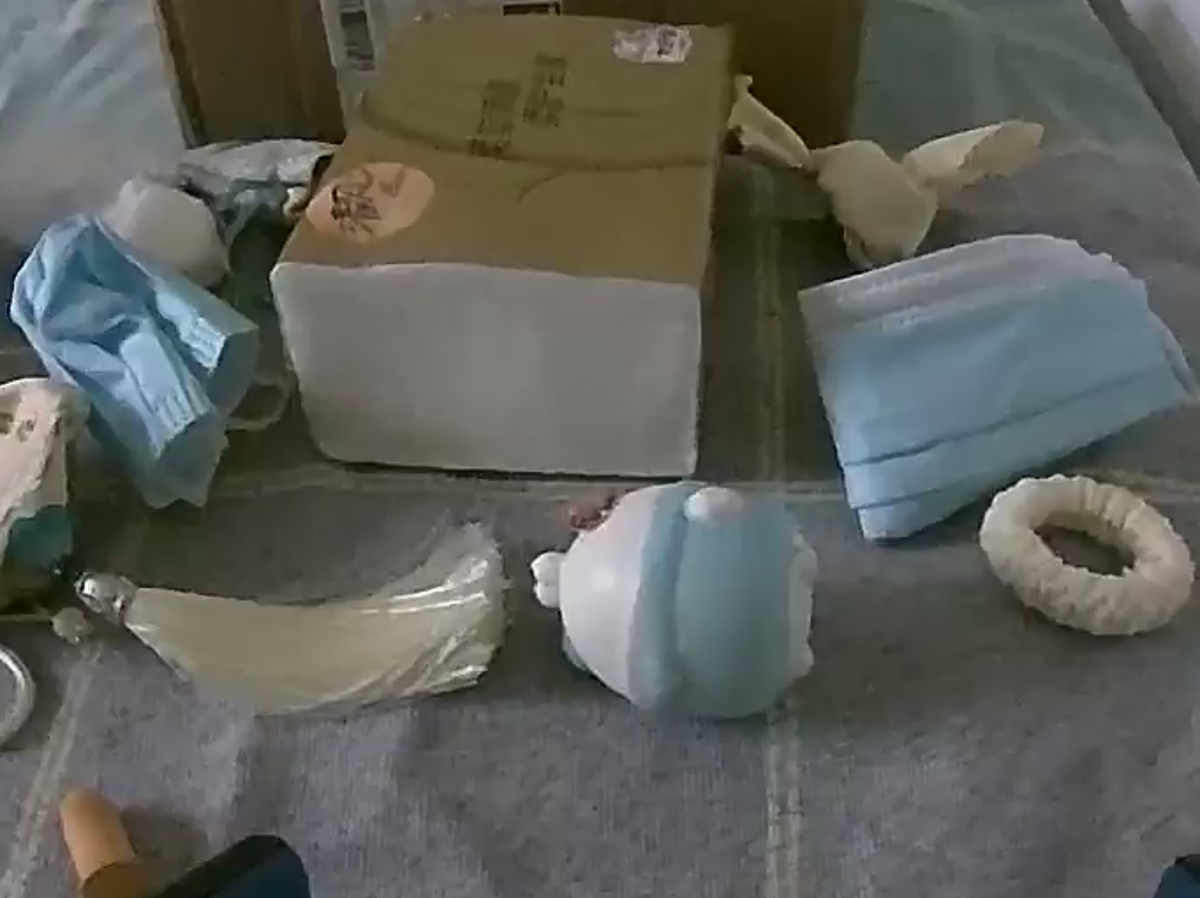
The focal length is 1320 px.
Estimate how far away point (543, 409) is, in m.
0.291
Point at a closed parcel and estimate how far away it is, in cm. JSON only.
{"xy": [510, 247], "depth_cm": 26.9}
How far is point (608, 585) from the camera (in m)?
0.242
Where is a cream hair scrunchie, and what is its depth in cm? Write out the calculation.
Location: (1086, 555)
Opposite edges: (982, 520), (1194, 591)
Size in pixels = √((1194 − 982)² + (591 − 520)²) = 224 px
Physical size ≈ 4.9 cm
Depth = focal length × physical size / size in pixels = 1320 × 4.9 / 224 = 28.9 cm
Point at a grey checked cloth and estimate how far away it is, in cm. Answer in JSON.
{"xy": [959, 863], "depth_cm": 24.0}
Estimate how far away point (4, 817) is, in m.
0.235
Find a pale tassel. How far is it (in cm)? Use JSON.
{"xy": [333, 643], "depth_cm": 25.8}
